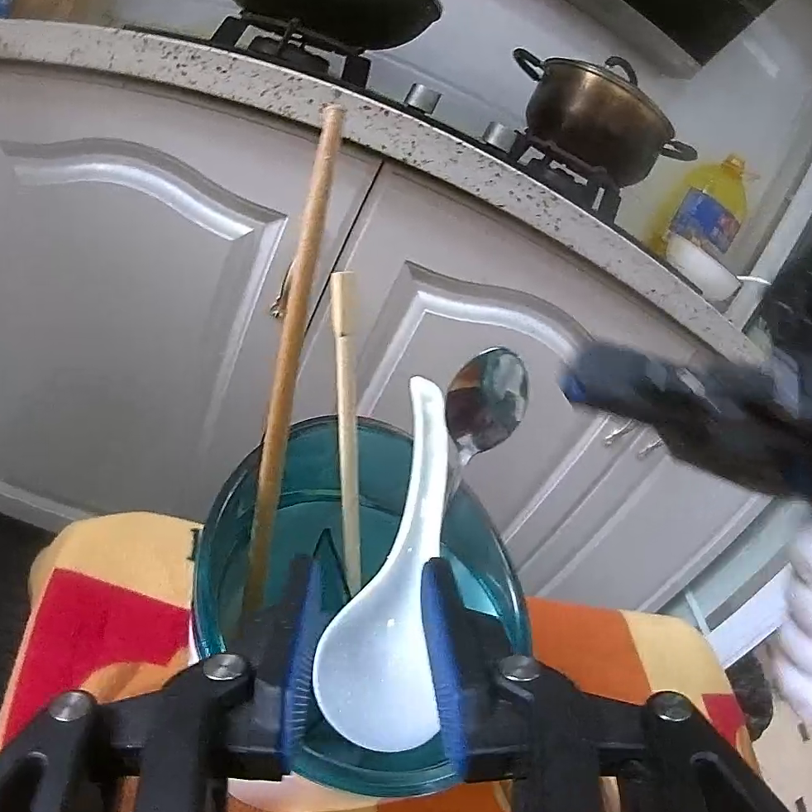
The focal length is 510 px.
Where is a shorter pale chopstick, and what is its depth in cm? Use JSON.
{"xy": [344, 407], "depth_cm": 17.0}
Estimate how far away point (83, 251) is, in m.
0.44
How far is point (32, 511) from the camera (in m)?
0.67
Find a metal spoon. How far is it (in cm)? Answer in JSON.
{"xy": [489, 396], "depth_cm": 16.1}
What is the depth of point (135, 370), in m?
0.53
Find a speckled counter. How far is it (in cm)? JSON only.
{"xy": [456, 152], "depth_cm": 38.4}
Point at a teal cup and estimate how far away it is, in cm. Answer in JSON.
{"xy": [226, 508], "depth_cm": 14.8}
